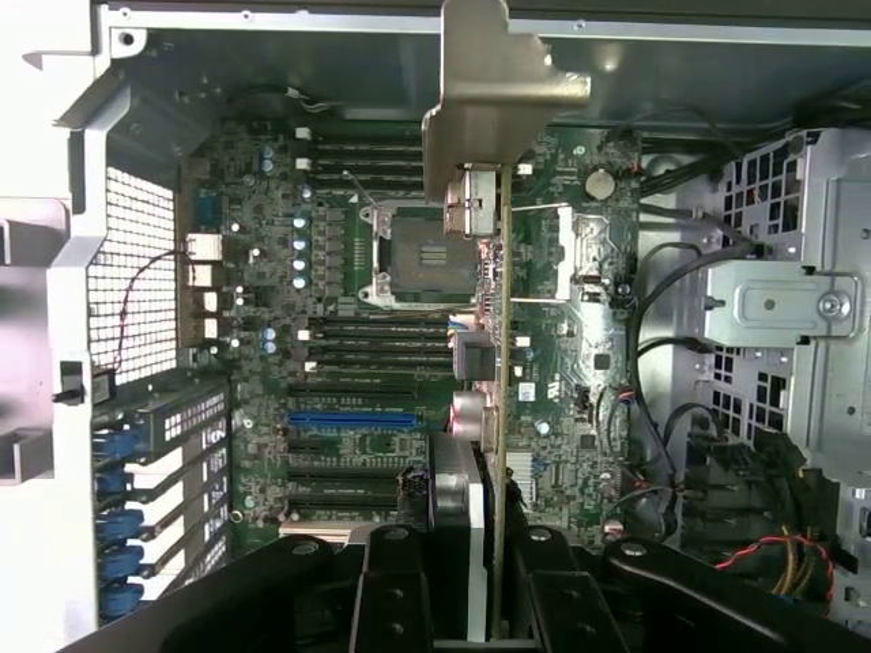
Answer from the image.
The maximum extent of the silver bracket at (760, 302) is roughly 0.085 metres.
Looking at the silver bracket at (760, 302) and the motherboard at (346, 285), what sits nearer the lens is the silver bracket.
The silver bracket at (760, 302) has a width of 0.048 metres.
